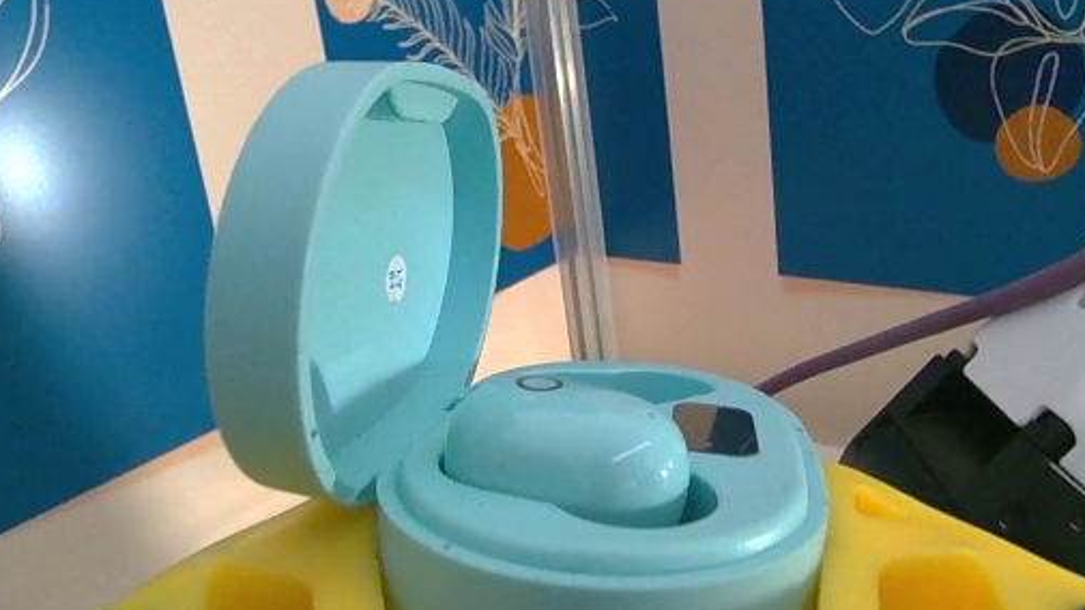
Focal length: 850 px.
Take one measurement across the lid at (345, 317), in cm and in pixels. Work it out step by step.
Actual span ≈ 3.6 cm
Opposite edges: (316, 494), (388, 62)
Apparent span = √((388 − 316)² + (494 − 62)²) = 438 px
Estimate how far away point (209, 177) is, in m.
0.62
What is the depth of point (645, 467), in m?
0.07
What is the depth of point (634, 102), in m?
0.88
